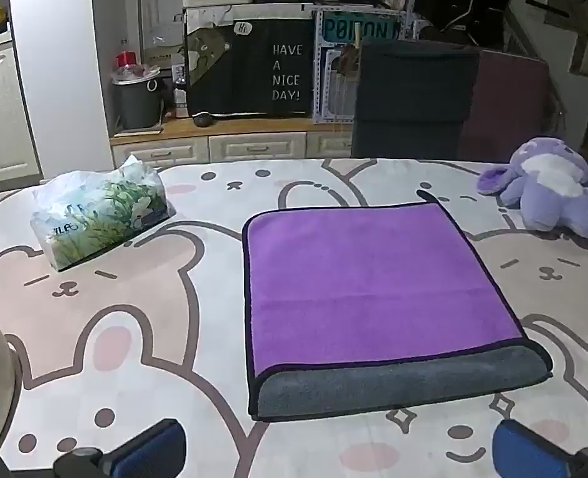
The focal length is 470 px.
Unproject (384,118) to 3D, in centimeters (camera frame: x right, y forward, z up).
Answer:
(26.9, 138.2, 37.5)

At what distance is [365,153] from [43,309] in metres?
1.143

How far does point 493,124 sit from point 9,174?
2538mm

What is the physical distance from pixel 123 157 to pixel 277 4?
3.492 feet

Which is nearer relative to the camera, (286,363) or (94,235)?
(286,363)

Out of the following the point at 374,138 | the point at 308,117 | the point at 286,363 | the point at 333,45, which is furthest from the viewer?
the point at 308,117

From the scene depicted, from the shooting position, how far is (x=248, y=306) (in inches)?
19.34

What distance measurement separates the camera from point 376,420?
0.380 metres

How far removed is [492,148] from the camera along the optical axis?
83.04 inches

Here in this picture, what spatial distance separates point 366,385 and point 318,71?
1.978 metres

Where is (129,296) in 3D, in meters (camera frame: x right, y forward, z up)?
(-0.191, 0.515, -0.061)

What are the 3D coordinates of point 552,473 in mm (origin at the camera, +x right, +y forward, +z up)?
(60, 86, -53)

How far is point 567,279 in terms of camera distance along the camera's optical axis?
0.545 m

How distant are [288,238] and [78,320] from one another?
0.907ft

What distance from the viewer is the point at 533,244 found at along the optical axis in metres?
0.606

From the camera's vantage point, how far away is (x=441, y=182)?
2.439 feet

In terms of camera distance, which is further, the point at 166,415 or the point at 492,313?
the point at 492,313

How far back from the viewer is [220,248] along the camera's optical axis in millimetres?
589

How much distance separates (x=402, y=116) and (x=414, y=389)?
114.1 centimetres

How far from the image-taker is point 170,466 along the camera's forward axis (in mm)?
115

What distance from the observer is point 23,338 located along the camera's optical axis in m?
0.459

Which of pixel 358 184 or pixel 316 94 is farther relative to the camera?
pixel 316 94

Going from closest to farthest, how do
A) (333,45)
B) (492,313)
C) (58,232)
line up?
(492,313), (58,232), (333,45)
